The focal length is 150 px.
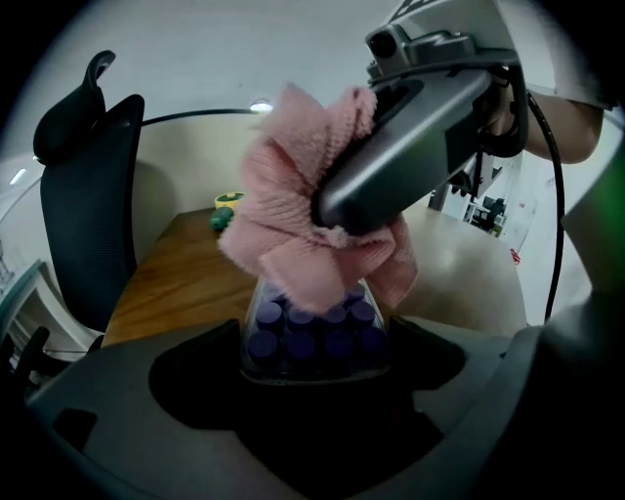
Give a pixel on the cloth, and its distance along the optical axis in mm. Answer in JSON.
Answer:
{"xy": [308, 225], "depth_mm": 65}

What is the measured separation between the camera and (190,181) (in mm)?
299

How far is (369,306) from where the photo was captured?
92 mm

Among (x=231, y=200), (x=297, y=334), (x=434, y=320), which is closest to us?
(x=297, y=334)

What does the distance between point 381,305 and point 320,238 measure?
0.342 ft

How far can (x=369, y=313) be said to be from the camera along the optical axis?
0.087 m

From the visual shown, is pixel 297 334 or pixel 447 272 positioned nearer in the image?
pixel 297 334

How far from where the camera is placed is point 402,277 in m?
0.081

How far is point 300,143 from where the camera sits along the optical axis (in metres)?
0.049

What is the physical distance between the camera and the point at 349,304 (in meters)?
0.099

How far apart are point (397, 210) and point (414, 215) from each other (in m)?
0.495

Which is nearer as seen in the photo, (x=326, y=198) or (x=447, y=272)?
(x=326, y=198)

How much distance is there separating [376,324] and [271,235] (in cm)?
8.5

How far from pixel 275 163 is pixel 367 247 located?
0.195 feet

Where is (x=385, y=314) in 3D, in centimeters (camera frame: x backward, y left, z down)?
(-12.0, -6.2, 6.1)

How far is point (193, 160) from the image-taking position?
28.1 centimetres

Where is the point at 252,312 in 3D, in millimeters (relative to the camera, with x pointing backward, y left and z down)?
(-92, 45, 45)

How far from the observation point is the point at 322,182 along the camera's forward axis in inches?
2.55
